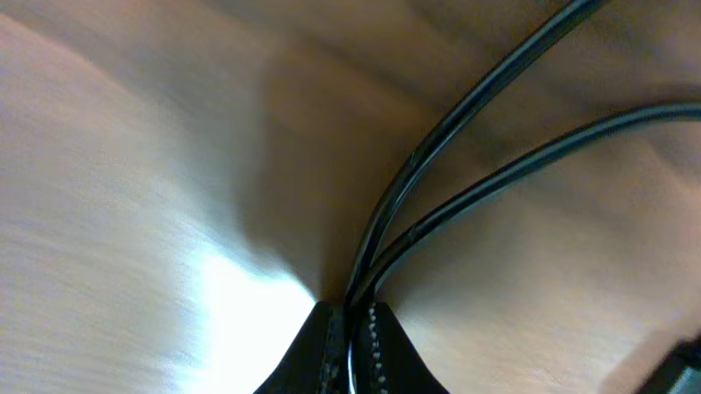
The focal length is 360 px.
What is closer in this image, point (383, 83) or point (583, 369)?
point (383, 83)

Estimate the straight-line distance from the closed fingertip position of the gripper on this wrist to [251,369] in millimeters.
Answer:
34

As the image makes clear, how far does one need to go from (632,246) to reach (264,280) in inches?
3.72

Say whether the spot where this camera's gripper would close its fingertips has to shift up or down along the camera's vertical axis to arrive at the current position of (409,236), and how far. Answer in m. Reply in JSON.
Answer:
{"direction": "up", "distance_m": 0.024}

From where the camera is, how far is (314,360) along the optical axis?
0.06 m

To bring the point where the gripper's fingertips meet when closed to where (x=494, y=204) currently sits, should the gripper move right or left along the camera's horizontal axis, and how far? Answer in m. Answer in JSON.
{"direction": "right", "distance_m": 0.034}

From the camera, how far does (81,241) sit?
3.44 inches

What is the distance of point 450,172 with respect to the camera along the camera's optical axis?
81mm

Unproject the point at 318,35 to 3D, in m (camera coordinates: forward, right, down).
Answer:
(0.071, -0.007, -0.033)

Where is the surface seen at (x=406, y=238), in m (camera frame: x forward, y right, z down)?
(0.084, 0.013, 0.010)

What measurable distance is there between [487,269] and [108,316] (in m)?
0.10

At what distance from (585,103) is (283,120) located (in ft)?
0.22

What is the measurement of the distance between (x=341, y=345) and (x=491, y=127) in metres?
0.06

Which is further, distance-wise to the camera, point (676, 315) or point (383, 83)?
point (676, 315)

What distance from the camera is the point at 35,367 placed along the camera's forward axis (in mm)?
102

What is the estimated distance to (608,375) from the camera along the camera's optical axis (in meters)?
0.11

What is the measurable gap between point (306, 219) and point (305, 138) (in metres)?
0.02

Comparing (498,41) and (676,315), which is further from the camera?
(676,315)

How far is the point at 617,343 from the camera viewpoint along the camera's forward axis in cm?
10.1

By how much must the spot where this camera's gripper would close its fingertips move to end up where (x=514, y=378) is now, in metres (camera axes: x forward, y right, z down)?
(0.010, 0.049, 0.020)

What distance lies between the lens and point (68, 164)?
3.16 inches

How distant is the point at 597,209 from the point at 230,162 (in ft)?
0.29

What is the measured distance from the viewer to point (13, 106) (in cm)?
7.6

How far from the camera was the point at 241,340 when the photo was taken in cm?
9.9

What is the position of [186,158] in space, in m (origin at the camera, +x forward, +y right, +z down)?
(0.080, -0.038, -0.009)
